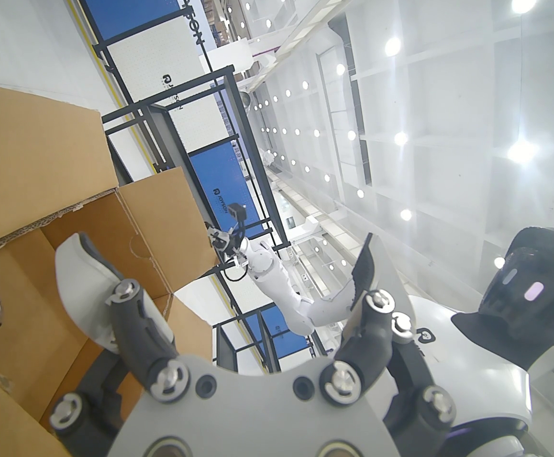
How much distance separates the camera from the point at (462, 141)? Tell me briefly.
393 centimetres from the camera.
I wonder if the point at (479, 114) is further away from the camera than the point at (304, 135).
No.
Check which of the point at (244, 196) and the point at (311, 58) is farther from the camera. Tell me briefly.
It's the point at (311, 58).
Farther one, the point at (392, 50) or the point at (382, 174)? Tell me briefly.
The point at (382, 174) is farther.
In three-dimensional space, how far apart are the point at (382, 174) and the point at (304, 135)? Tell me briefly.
About 286 centimetres.
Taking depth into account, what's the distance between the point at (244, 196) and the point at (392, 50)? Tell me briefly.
About 399 centimetres, straight-line.
